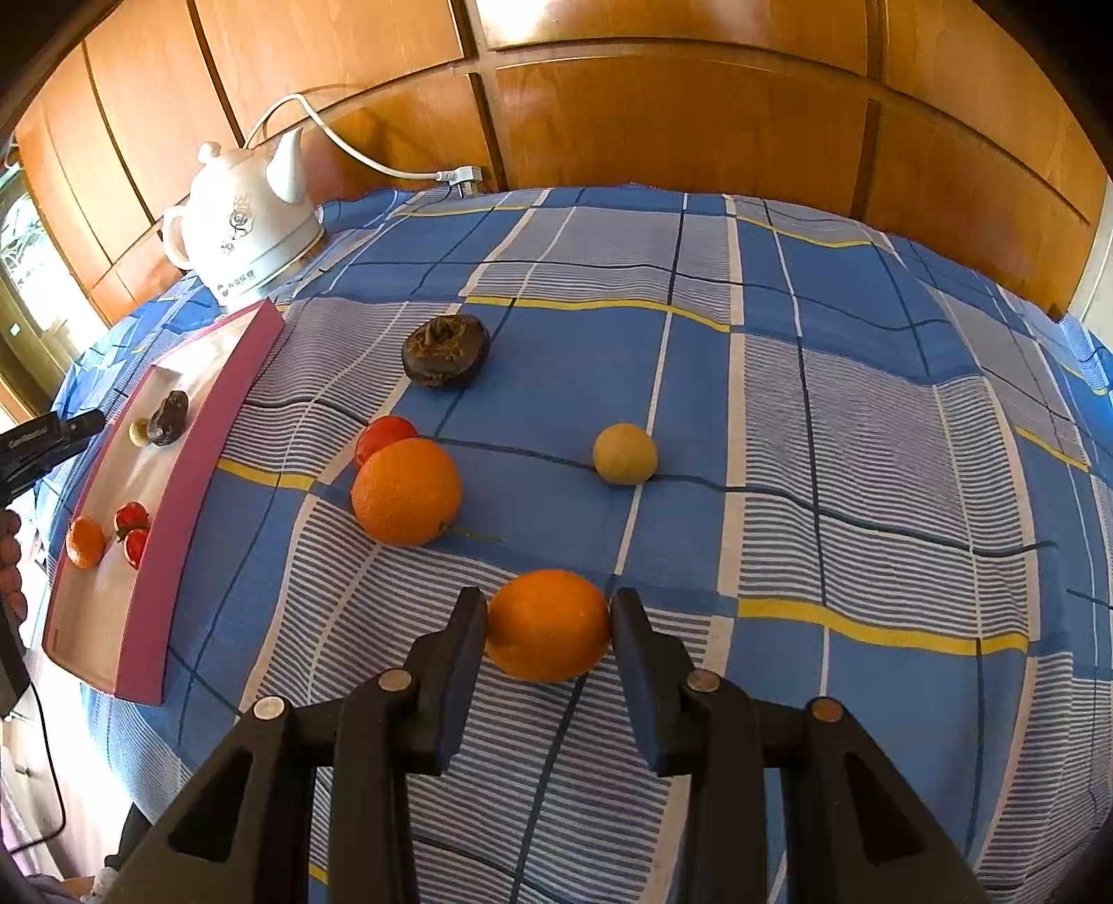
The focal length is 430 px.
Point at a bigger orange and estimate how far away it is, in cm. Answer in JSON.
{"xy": [547, 623], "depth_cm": 11.2}
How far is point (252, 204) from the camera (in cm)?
27.1
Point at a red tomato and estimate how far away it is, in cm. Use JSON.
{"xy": [391, 428], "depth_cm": 17.4}
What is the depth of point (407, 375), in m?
0.21
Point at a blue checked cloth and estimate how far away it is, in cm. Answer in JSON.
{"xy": [875, 516], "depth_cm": 14.2}
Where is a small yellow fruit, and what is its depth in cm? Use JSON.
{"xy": [624, 453], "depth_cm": 15.7}
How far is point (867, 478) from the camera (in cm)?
15.1
